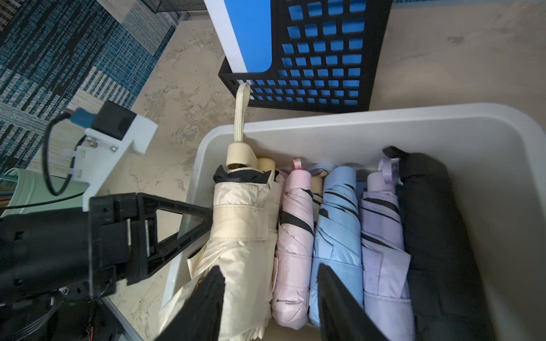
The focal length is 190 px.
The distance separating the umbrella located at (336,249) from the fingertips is 123 mm.
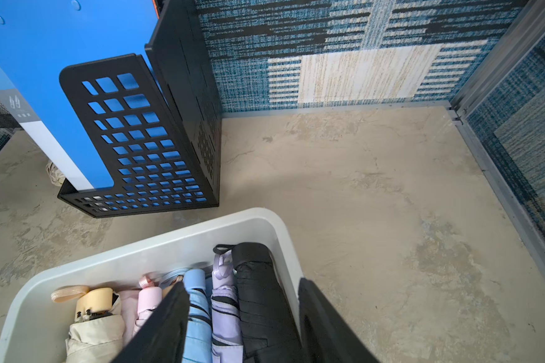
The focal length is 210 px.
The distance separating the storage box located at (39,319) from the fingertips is 270 mm.
